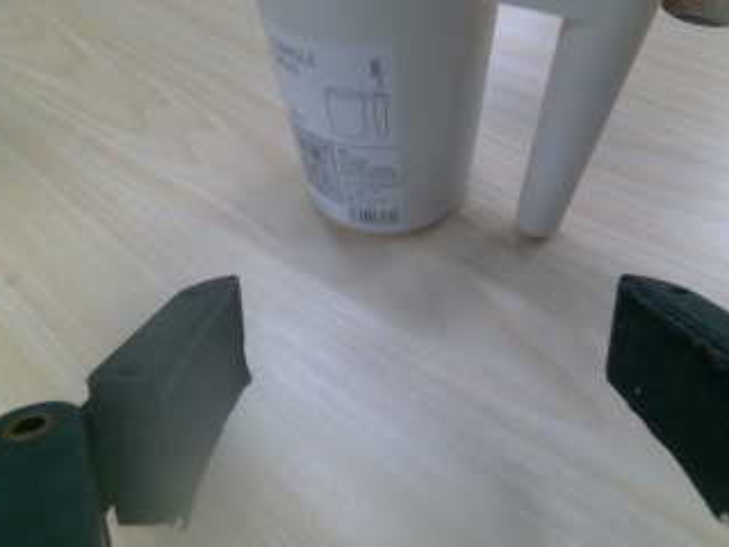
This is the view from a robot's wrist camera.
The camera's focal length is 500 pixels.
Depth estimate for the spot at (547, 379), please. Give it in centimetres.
Roughly 16.4 cm
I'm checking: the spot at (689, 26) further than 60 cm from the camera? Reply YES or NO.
NO
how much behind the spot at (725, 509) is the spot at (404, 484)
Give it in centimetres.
Roughly 7.9 cm
